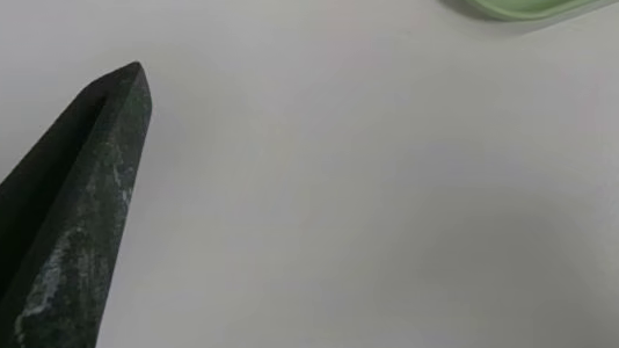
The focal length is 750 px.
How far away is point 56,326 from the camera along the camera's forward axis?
0.295 ft

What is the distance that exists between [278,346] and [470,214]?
86 millimetres

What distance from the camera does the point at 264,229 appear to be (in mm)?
278

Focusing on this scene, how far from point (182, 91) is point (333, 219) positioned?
7.3 cm

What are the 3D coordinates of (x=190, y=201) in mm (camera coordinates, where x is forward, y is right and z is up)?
(276, -42, -9)

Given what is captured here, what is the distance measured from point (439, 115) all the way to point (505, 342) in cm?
9.0

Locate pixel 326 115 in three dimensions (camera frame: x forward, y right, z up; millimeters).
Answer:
(280, 7, 22)

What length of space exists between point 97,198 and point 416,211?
0.631 ft

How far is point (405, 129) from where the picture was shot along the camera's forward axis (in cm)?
28.3

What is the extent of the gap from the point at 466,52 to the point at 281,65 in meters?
0.072

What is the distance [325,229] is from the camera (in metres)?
0.280

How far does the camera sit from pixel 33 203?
0.095 meters

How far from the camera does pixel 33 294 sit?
83 millimetres

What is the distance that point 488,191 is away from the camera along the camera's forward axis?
0.285 metres

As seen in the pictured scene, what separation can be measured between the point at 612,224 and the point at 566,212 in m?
0.020

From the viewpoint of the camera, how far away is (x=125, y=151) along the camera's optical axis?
11.6 centimetres

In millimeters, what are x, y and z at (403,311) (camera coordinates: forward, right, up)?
(282, 36, -51)

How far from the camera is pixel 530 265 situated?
286 millimetres
